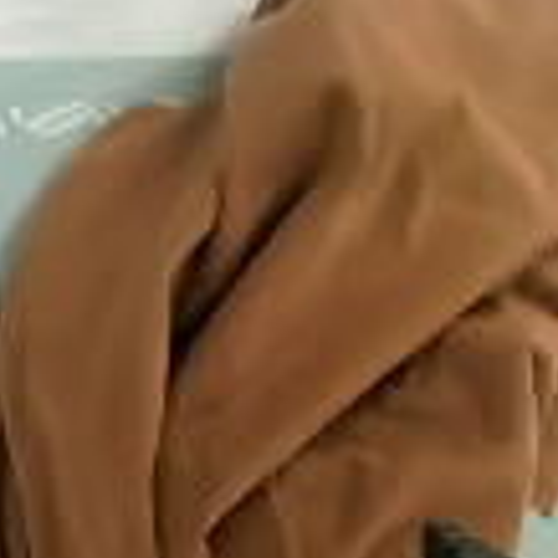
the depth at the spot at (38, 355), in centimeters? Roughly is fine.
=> 34
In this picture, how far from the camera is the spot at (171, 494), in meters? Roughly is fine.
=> 0.34
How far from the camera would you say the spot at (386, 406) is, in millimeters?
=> 366
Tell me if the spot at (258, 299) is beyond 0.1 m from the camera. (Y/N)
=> Y.
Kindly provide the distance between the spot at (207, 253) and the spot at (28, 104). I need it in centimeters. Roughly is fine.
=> 7
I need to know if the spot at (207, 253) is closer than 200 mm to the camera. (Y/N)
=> N.
